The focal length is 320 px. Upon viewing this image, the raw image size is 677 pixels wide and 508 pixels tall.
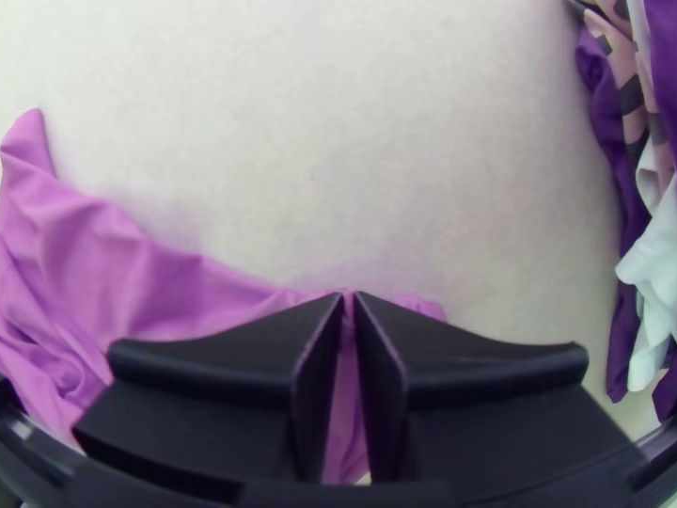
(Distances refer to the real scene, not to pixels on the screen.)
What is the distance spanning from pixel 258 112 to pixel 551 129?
0.14m

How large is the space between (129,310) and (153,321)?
0.040 ft

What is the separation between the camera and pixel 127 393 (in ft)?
0.12

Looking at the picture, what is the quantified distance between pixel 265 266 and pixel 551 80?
0.16 m

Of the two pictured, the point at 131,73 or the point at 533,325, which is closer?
the point at 131,73

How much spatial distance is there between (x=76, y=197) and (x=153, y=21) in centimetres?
8.6

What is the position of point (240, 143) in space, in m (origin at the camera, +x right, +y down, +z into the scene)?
(-0.039, -0.042, 0.117)

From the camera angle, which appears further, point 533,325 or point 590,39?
point 533,325

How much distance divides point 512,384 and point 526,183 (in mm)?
122

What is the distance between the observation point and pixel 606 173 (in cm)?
13.2

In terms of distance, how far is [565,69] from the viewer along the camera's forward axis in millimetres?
115

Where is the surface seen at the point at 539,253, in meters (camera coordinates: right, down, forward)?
(0.100, 0.002, 0.140)

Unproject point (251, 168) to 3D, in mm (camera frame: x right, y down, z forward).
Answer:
(-34, -33, 120)

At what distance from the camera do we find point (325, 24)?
106 millimetres

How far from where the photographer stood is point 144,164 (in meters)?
0.12

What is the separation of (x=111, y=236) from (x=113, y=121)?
51 mm

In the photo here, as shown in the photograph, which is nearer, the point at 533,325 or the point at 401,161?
the point at 401,161

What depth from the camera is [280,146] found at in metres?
0.12

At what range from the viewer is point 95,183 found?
0.378 feet

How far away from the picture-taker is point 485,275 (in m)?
0.14

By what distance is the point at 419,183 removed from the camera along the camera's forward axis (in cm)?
12.7
